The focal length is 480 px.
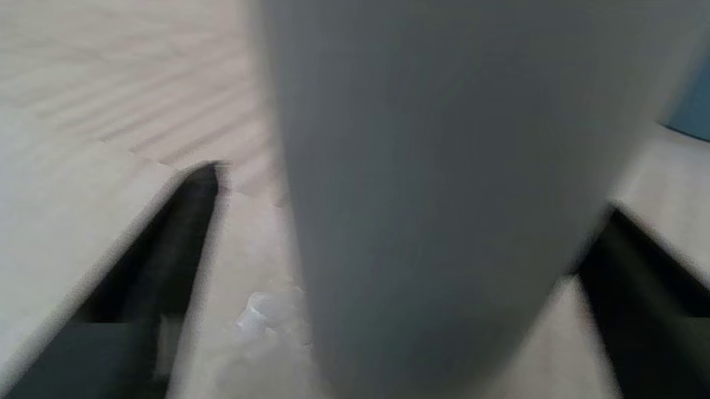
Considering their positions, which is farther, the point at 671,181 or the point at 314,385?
the point at 671,181

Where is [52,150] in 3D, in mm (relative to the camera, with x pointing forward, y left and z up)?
(239, 154, 25)

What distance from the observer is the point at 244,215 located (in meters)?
0.200

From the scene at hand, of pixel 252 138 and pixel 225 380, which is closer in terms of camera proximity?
pixel 225 380

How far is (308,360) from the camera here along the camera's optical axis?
0.486 ft

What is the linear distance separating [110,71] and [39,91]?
0.044m

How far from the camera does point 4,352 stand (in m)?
0.146

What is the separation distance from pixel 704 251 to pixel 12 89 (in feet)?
1.222

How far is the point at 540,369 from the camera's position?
14.7 cm

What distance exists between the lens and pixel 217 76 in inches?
12.01

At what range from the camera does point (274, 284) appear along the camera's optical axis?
0.171 meters

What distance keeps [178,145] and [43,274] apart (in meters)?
0.092

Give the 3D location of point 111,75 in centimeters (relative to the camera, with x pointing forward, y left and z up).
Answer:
(30.7, 15.8, 8.1)

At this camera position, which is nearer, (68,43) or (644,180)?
(644,180)

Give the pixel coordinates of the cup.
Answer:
(458, 183)

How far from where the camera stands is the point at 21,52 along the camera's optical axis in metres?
0.332

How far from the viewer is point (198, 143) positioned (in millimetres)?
244

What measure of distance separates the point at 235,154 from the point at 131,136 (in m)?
0.061
